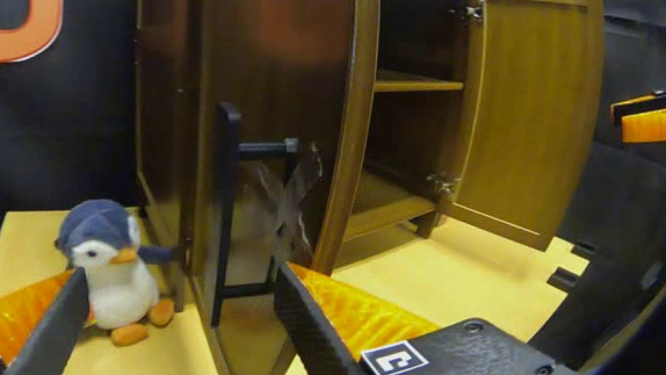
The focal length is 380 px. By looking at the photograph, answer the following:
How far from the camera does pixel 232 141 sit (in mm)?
151

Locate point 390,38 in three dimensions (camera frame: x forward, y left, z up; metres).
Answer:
(0.763, -0.148, 0.354)

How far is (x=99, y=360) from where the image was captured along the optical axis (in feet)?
1.18

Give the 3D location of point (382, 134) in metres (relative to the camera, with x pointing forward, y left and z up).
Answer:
(0.859, -0.118, 0.133)

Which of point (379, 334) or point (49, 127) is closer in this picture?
point (379, 334)

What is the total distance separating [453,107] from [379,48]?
0.25 metres

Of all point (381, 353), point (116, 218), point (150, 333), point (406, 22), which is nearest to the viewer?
point (381, 353)

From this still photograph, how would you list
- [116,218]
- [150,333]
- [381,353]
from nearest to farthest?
[381,353] → [116,218] → [150,333]

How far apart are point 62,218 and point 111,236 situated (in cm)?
41.4

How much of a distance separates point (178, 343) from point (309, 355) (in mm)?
409

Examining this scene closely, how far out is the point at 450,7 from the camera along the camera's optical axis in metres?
0.62

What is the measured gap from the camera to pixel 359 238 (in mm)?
783

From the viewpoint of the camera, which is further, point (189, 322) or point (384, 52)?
point (384, 52)

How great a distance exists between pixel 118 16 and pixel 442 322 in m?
0.89

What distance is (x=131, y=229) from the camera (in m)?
0.37

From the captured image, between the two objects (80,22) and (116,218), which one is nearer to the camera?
(116,218)

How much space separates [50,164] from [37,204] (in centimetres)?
12.2

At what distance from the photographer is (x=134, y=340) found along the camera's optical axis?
1.305 feet

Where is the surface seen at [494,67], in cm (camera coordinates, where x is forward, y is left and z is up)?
(59.2, -30.6, 20.8)

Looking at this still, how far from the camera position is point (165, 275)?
1.572 feet

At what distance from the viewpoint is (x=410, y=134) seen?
79.0cm

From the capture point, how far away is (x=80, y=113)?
60.8 centimetres

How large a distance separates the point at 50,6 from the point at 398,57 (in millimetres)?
741
